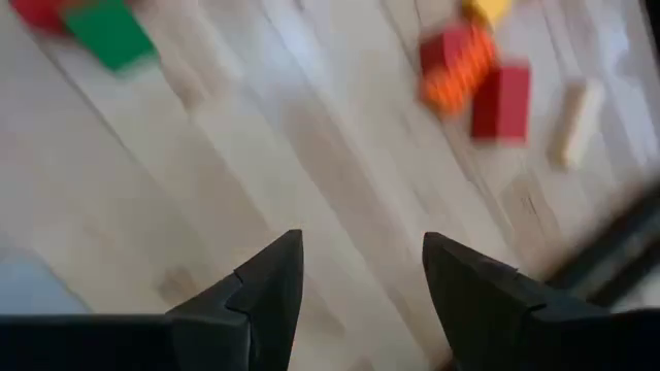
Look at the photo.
With columns numbered from the right edge, is the column shift that would bring the orange block located at (450,86) to the centre positive or negative?
positive
Splitting the image down the middle and listing items per half, on which half's list, left or right, does the red block located at (500,113) not appear?
left
To put the red block located at (500,113) dead centre, is aiming the camera a bit more to the right the correct fix?
yes
Would the orange block located at (450,86) get closer to the centre if the camera's view shifted left?
no
